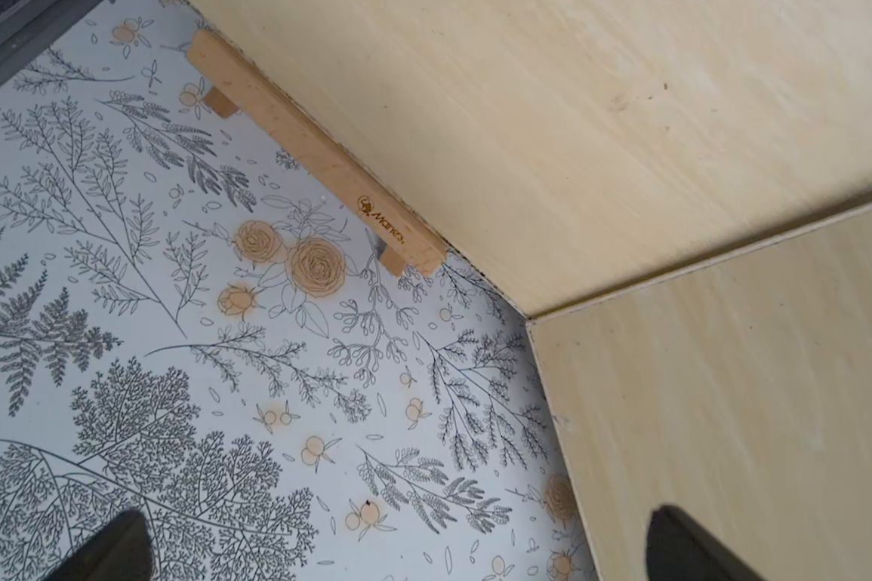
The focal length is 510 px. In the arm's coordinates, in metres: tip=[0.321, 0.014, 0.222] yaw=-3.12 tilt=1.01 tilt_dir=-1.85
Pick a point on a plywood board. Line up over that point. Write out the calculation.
Plywood board: pixel (851, 389)
Going straight down, the gripper lands at: (227, 524)
Error right in the image ≈ 0.240 m
Error up in the image ≈ 0.049 m
Image right, in the arm's axes = (cos(yaw), sin(yaw)) = (cos(-3.12), sin(-3.12)) = (-1.000, -0.022)
Image up, in the arm's axes = (-sin(yaw), cos(yaw)) = (0.022, -1.000)
Move = error right × image right + error up × image up = 0.240 × (-1.000, -0.022) + 0.049 × (0.022, -1.000) = (-0.239, -0.054) m
Target = tip + move = (0.321, 0.014) + (-0.239, -0.054) = (0.082, -0.040) m
Length of the move = √((-0.239)² + (-0.054)²) = 0.245 m
Lined up already (within 0.02 m)? 0.245 ≥ 0.02, so no
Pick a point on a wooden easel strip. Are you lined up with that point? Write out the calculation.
Wooden easel strip: pixel (408, 235)
Going straight down, the gripper lands at: (227, 524)
Error right in the image ≈ 0.077 m
Error up in the image ≈ 0.144 m
Image right, in the arm's axes = (cos(yaw), sin(yaw)) = (cos(-3.12), sin(-3.12)) = (-1.000, -0.022)
Image up, in the arm's axes = (-sin(yaw), cos(yaw)) = (0.022, -1.000)
Move = error right × image right + error up × image up = 0.077 × (-1.000, -0.022) + 0.144 × (0.022, -1.000) = (-0.074, -0.146) m
Target = tip + move = (0.321, 0.014) + (-0.074, -0.146) = (0.247, -0.132) m
Length of the move = √((-0.074)² + (-0.146)²) = 0.164 m
Lined up (within 0.02 m)? 0.164 ≥ 0.02, so no
